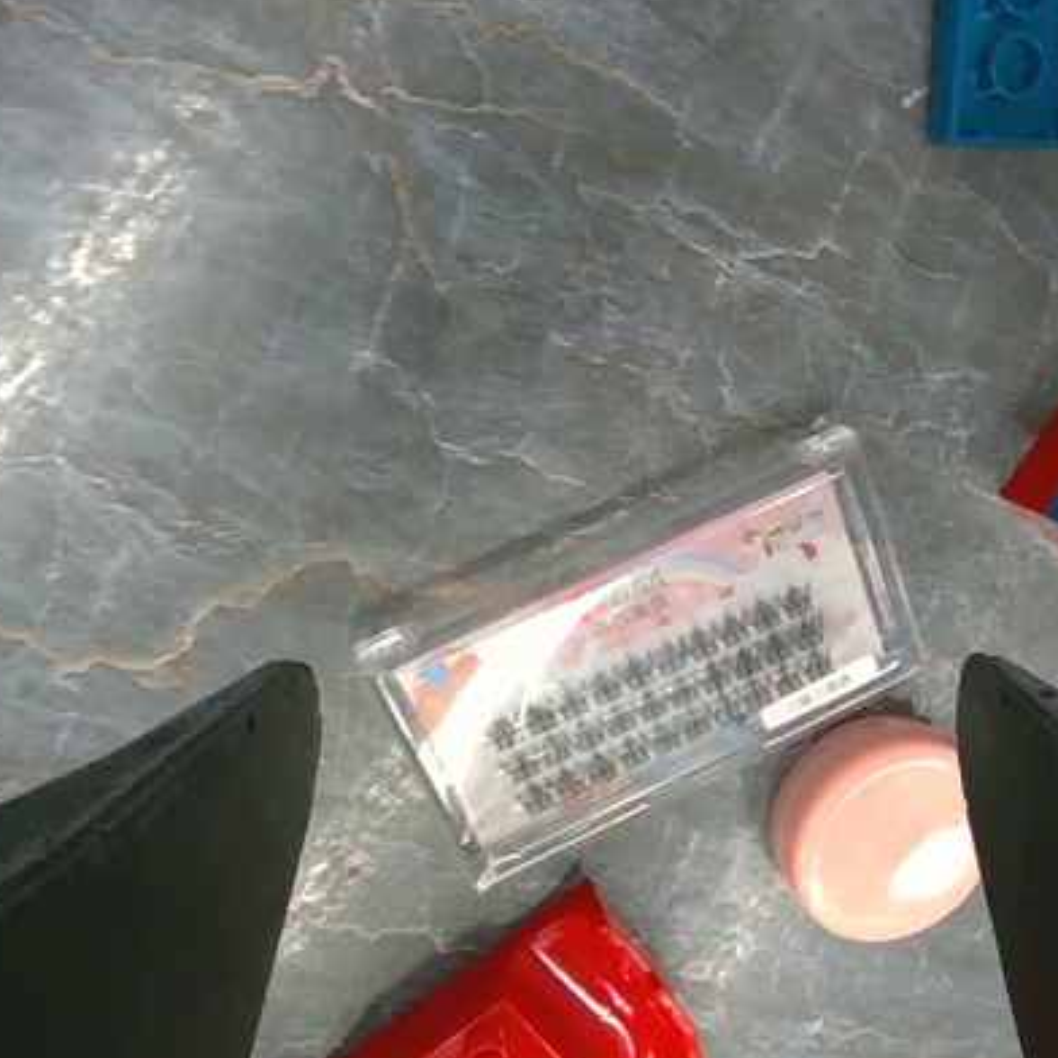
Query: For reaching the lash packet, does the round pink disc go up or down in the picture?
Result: Up
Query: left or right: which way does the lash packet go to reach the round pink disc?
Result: Right
